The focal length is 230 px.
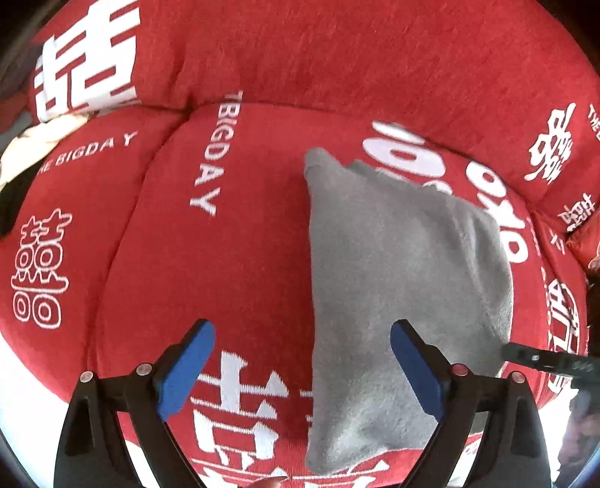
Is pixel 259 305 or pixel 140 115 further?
pixel 140 115

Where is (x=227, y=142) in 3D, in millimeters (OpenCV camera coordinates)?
(-95, -143, 259)

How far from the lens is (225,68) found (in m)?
0.219

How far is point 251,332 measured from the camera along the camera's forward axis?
0.608ft

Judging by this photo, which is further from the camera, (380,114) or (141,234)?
(380,114)

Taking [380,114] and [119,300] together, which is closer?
[119,300]

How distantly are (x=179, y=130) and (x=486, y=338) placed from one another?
1.539 ft

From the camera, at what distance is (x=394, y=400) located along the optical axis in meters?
0.139

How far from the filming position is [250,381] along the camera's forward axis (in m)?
0.172

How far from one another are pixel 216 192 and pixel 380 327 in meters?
0.204

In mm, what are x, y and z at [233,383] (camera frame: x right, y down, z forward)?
(-59, 109, 170)

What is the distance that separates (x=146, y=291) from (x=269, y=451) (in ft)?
0.643

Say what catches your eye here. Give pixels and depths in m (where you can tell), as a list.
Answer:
- red cushion [231, 270]: 0.202 m
- small grey knitted garment [398, 285]: 0.165 m
- pale cloth [33, 146]

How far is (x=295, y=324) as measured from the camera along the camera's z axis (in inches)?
7.49

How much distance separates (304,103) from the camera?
276 mm

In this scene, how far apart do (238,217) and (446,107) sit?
0.310 meters

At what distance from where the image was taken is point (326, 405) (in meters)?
0.141

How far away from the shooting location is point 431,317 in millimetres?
159
